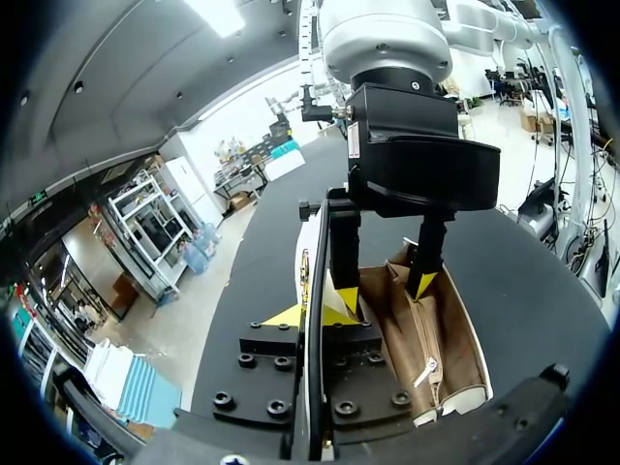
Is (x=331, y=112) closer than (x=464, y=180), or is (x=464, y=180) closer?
(x=464, y=180)

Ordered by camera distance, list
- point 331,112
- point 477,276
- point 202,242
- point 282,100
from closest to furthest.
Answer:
point 331,112, point 477,276, point 282,100, point 202,242

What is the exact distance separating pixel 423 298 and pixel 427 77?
19.3cm

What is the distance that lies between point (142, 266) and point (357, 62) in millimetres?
3463

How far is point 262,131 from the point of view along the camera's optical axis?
5.295 metres

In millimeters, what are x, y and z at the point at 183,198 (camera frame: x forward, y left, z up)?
(3922, 2819, 722)

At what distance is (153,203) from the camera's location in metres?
3.149

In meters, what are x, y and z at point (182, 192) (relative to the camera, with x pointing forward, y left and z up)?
(3.896, 2.842, 0.852)

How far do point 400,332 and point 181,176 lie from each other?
5186 mm

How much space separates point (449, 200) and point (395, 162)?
0.032 m

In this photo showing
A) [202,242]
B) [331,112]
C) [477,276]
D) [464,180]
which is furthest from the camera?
[202,242]

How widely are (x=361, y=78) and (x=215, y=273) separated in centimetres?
307.5

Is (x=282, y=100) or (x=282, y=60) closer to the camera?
(x=282, y=100)

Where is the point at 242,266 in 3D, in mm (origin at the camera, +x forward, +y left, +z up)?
(611, 210, -114)

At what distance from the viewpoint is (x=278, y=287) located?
44.7 cm

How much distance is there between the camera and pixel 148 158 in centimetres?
378.4

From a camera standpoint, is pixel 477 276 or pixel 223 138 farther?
pixel 223 138

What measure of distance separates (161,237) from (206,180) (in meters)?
2.576

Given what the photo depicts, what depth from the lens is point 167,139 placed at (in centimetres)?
446.7

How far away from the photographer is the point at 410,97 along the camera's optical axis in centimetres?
9.4

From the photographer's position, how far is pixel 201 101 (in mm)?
4393

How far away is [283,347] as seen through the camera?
73 millimetres

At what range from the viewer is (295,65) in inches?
178.49
